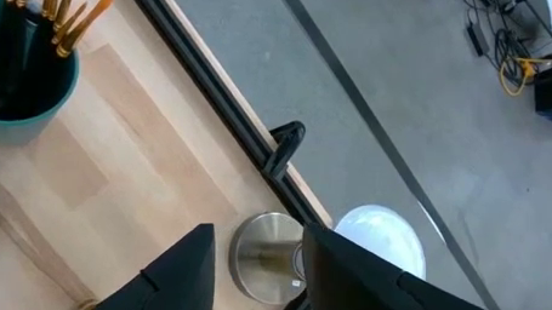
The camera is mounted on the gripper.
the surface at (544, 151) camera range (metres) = 2.62
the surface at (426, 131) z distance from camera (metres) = 2.04
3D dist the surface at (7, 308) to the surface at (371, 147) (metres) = 1.65
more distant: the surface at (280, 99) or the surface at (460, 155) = surface at (460, 155)
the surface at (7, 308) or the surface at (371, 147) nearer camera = surface at (7, 308)
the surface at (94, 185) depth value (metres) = 0.35
